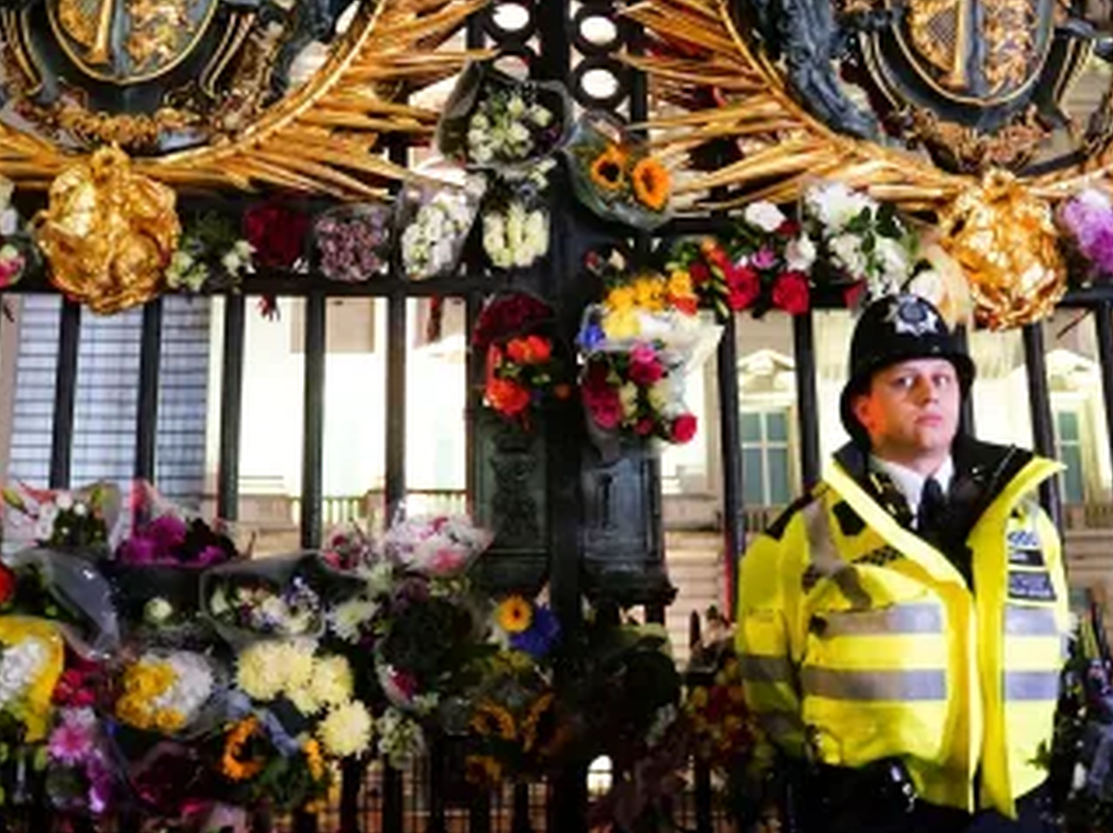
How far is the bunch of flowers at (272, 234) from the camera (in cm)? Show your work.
Endpoints: (276, 196), (276, 272)
Real span ≈ 26.4 cm
Span in the image = 272 - 196 = 76 px
Focal length ≈ 1500 px
Distance = focal length · real span / span in the image = 1500 · 26.4 / 76 = 521.1 cm
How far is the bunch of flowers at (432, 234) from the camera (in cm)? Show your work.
Endpoints: (452, 190), (417, 280)
Real span ≈ 33.3 cm
Span in the image = √((452 - 417)² + (280 - 190)²) = 97 px
Distance = focal length · real span / span in the image = 1500 · 33.3 / 97 = 514.9 cm
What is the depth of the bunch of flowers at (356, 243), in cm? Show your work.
Endpoints: (313, 244), (392, 244)
Real span ≈ 27.3 cm
Span in the image = 392 - 313 = 79 px
Distance = focal length · real span / span in the image = 1500 · 27.3 / 79 = 518.4 cm
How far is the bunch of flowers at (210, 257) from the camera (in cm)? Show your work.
Endpoints: (166, 269), (254, 269)
Real span ≈ 30.5 cm
Span in the image = 254 - 166 = 88 px
Distance = focal length · real span / span in the image = 1500 · 30.5 / 88 = 519.9 cm
